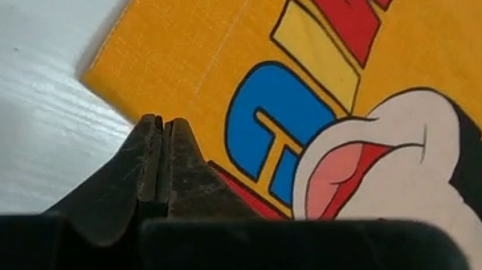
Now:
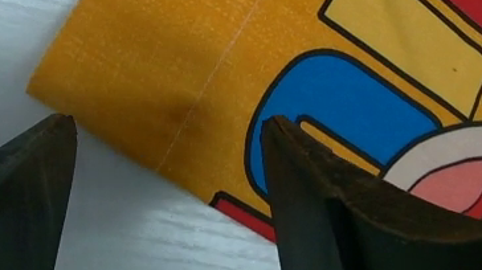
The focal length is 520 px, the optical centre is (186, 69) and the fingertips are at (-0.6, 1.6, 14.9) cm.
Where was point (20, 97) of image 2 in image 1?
[83, 80]
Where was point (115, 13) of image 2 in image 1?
[147, 23]
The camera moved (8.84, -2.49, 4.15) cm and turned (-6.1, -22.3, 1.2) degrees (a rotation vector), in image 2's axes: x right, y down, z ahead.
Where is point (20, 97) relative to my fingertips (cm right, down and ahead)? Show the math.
Match in image 1: (83, 80)
Lens distortion: small
Without the rotation = (83, 80) rotated by (6.1, 22.3, -1.2) degrees = (288, 24)
Disparity in x = 288 - 20 = 268 px
Pixels from centre = 288 - 186 = 102 px
Depth = (focal length · move right - pixels from centre · move ahead) / disparity = (520 · 8.84 - 102 · 4.15) / 268 = (4596.8 - 423.3) / 268 = 4173.5 / 268 = 15.6 cm
Right of the camera = (x - centre x) · depth / focal length = (20 - 186) · 15.6 / 520 = -5.0 cm
Down from the camera = (y - centre y) · depth / focal length = (97 - 69) · 15.6 / 520 = 0.8 cm
Offset = (right, down, depth) - fingertips = (-5.0, 0.8, 15.6) - (-0.6, 1.6, 14.9) = (-4.4, -0.8, 0.7) cm
Between the fingers? maybe
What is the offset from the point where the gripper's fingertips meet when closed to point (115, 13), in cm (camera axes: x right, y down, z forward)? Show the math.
Match in image 1: (147, 23)
Lens distortion: small
Without the rotation = (147, 23) rotated by (6.1, 22.3, -1.2) degrees = (355, -39)
Disparity in x = 355 - 115 = 240 px
Pixels from centre = 355 - 186 = 169 px
Depth = (focal length · move right - pixels from centre · move ahead) / disparity = (520 · 8.84 - 169 · 4.15) / 240 = (4596.8 - 701.35) / 240 = 3895.45 / 240 = 16.2 cm
Right of the camera = (x - centre x) · depth / focal length = (115 - 186) · 16.2 / 520 = -2.2 cm
Down from the camera = (y - centre y) · depth / focal length = (13 - 69) · 16.2 / 520 = -1.7 cm
Offset = (right, down, depth) - fingertips = (-2.2, -1.7, 16.2) - (-0.6, 1.6, 14.9) = (-1.6, -3.3, 1.3) cm
Between the fingers? no
